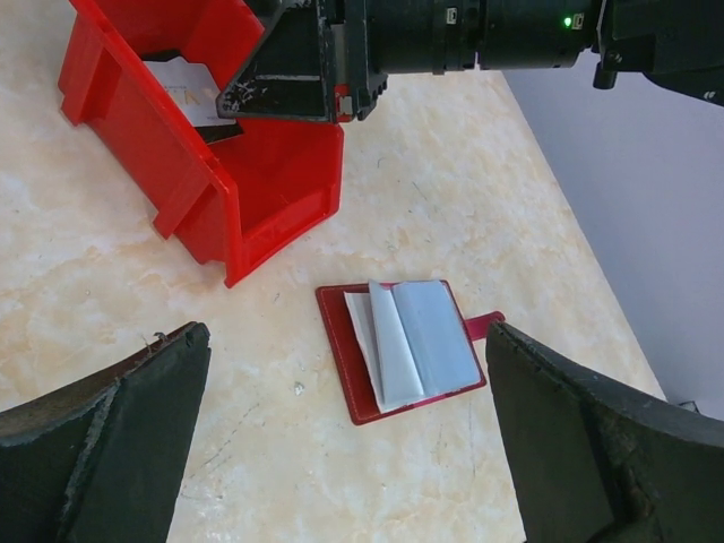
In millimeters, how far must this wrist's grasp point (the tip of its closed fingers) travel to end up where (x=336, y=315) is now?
218

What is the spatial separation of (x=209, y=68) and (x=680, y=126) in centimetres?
69.2

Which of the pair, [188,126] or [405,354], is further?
[405,354]

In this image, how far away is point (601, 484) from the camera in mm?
83

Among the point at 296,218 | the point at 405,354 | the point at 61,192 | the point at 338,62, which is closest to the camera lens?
the point at 338,62

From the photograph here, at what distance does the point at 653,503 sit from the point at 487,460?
0.368 metres

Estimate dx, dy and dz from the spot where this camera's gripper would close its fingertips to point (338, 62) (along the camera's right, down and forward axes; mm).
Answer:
(-7, -126, 100)

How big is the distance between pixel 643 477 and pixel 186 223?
275mm

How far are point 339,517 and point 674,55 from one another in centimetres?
30.0

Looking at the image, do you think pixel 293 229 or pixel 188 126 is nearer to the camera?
pixel 188 126

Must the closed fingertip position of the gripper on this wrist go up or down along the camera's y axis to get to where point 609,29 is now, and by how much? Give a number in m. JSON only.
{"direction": "up", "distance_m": 0.126}

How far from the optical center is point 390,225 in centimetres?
46.2

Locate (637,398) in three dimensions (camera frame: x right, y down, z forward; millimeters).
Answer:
(52, 24, 93)

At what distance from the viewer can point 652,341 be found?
0.776 meters

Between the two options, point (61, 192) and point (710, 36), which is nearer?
point (710, 36)

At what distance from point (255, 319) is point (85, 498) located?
0.245 metres

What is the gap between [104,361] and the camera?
252mm

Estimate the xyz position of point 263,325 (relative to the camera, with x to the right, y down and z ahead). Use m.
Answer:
(-0.066, 0.036, 0.325)

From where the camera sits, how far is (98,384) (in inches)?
3.73

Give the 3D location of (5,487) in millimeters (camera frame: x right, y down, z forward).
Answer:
(-46, 28, 60)

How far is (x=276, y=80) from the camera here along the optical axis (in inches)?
11.02

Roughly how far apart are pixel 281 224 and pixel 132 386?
0.228 meters

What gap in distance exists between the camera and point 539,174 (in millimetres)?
754

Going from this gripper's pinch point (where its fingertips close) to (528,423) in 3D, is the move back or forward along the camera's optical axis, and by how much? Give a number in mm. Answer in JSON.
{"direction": "back", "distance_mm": 34}

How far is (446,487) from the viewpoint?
36.8 cm

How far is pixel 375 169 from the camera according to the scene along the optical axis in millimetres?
486

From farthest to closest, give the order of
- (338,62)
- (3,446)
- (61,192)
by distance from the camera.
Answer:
(61,192) → (338,62) → (3,446)
